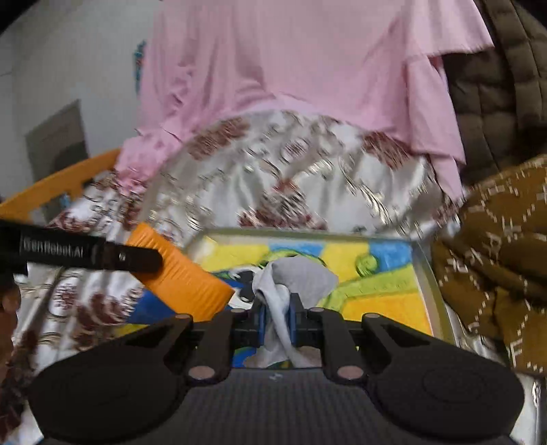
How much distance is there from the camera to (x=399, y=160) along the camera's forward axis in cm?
43.1

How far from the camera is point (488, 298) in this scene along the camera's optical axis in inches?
8.37

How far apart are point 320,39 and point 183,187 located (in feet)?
2.175

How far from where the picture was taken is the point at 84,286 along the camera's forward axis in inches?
11.41

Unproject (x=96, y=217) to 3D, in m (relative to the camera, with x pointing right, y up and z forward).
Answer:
(-0.376, 0.043, 0.432)

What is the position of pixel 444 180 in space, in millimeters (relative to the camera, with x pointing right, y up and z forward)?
(347, 120, 430)

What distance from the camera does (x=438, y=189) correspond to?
42.5 cm

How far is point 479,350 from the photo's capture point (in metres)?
0.190

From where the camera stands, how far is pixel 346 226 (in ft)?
1.313

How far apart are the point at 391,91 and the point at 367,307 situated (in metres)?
0.666

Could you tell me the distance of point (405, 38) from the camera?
41.2 cm

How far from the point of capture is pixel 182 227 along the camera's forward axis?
1.371ft

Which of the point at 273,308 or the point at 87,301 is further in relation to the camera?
the point at 87,301

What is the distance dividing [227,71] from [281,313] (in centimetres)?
92.1

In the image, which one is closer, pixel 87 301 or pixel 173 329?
pixel 173 329

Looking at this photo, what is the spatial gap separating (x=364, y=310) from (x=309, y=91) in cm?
68.7

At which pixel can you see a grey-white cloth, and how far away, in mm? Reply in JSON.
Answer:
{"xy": [293, 277], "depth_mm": 154}

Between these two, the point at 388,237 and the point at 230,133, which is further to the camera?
the point at 230,133
